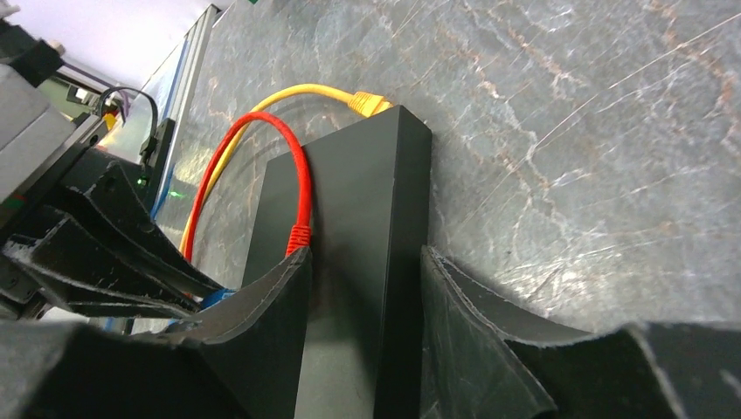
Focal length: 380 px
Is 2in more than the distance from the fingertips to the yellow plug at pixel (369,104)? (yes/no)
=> no
